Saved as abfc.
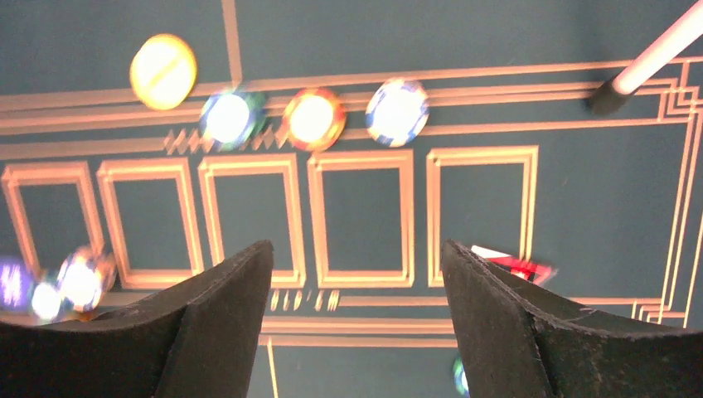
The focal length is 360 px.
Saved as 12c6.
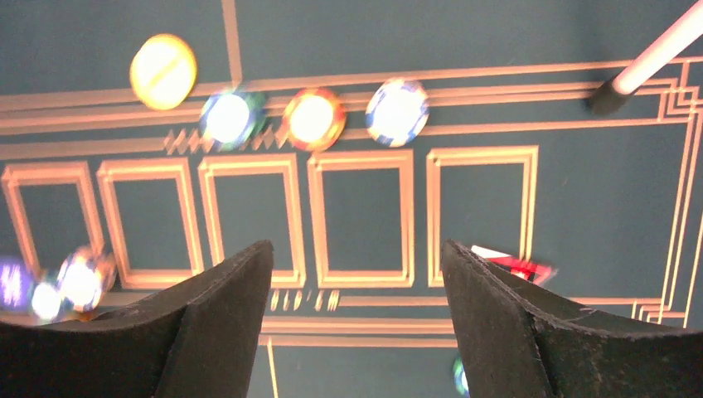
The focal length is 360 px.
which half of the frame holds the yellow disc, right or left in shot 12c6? left
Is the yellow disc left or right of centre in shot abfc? left
